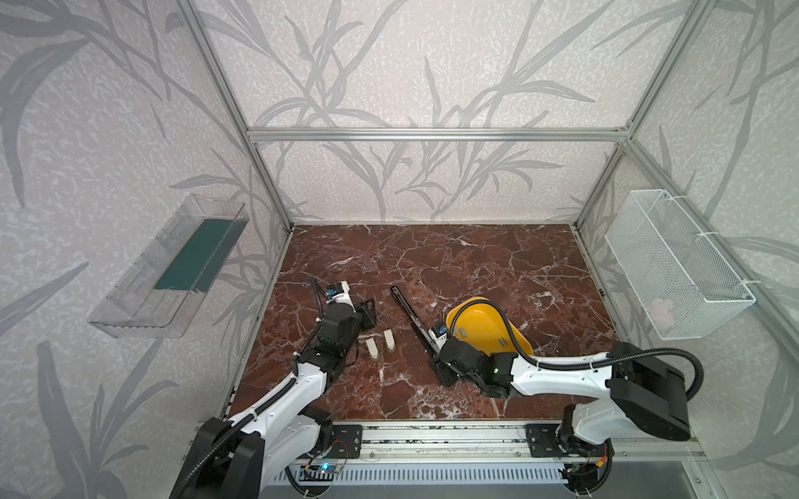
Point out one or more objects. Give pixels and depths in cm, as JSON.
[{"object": "white wire basket", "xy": [678, 295], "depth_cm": 78.2}]
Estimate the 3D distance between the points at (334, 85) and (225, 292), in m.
0.676
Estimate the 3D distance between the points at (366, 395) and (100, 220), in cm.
67.6
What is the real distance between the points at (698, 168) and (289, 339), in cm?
119.2
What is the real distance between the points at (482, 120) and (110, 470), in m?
1.189
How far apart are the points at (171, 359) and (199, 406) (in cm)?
16.5
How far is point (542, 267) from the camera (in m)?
1.108
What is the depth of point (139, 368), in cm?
62.6
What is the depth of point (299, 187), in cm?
114.0
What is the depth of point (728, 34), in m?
0.683
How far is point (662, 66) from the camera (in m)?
0.815
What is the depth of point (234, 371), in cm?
91.6
